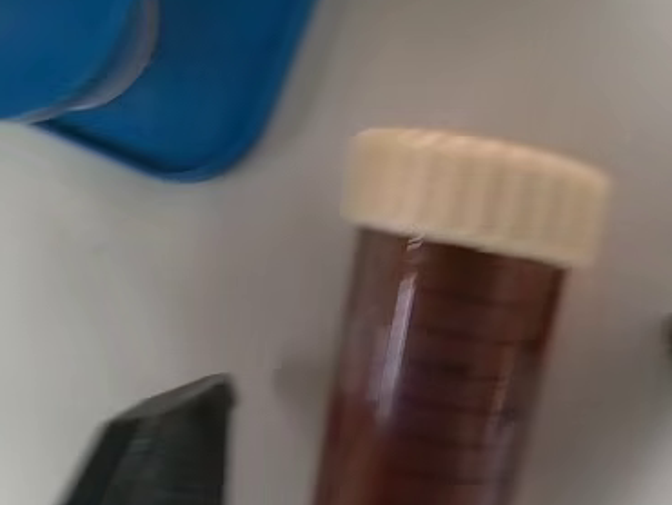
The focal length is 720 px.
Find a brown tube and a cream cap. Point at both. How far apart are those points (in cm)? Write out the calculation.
Brown tube: at (447, 322), depth ≈ 8.5 cm
Cream cap: at (493, 195), depth ≈ 8.0 cm
Offset across the image ≈ 1.5 cm
Depth offset = 8.5 − 8.0 = 0.5 cm
Total distance = √(offset across the image² + depth offset²) = √(1.5² + 0.5²) = 1.6 cm
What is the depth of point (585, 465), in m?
0.100
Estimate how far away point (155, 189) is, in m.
0.108
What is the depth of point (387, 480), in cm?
8.9
